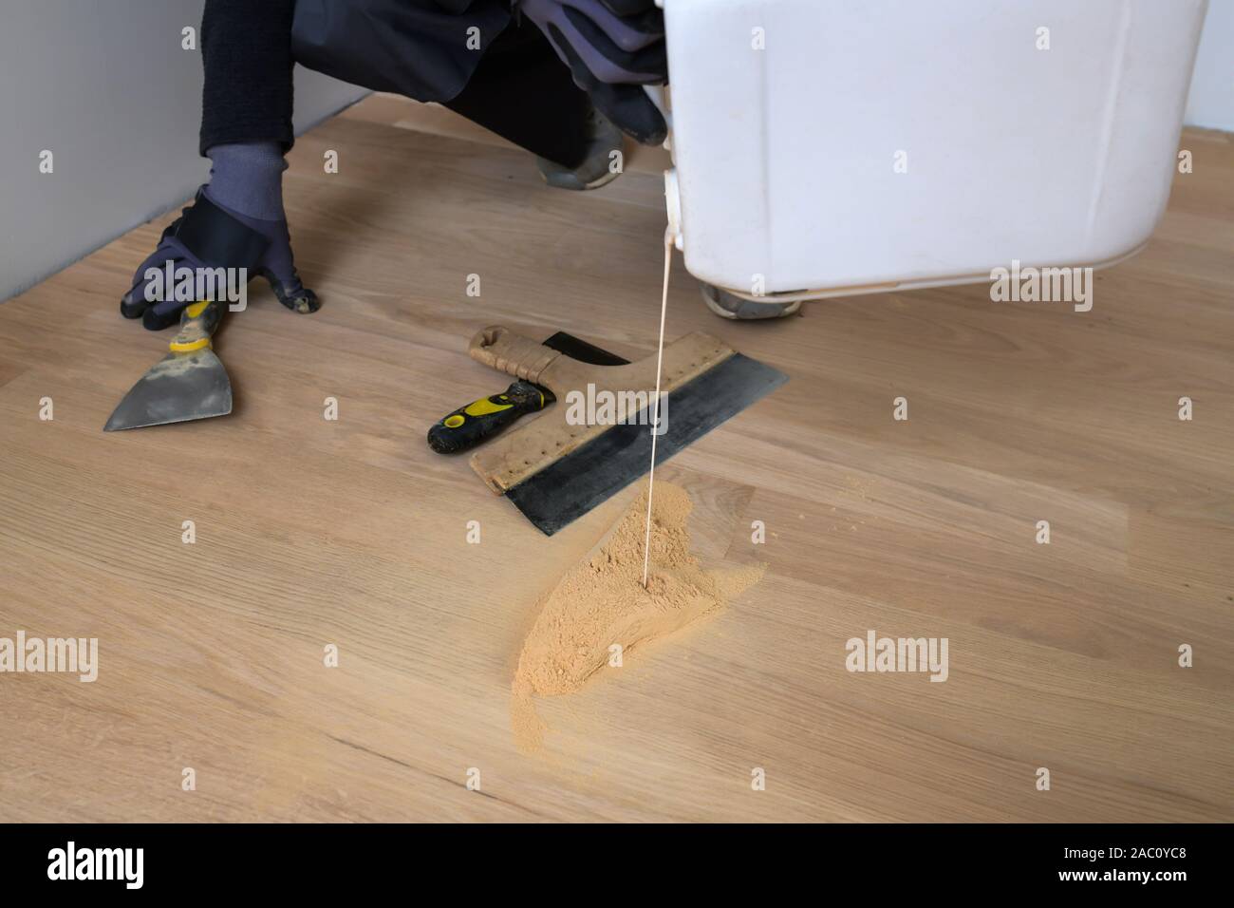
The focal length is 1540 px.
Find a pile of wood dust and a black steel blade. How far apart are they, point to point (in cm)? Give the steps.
Pile of wood dust: pixel (617, 605), depth ≈ 106.9 cm
Black steel blade: pixel (634, 444), depth ≈ 119.5 cm
Offset in the image plane ≈ 11.3 cm
Depth offset = 119.5 - 106.9 = 12.6 cm
Total distance = sqrt(offset in the image plane^2 + depth offset^2) = sqrt(11.3^2 + 12.6^2) = 16.9 cm
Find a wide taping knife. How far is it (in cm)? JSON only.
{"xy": [608, 446], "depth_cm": 119.4}
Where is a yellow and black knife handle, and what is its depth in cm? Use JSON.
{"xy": [486, 416], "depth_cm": 120.7}
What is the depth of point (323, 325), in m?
1.34
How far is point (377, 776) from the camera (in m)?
0.98
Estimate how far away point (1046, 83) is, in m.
0.93
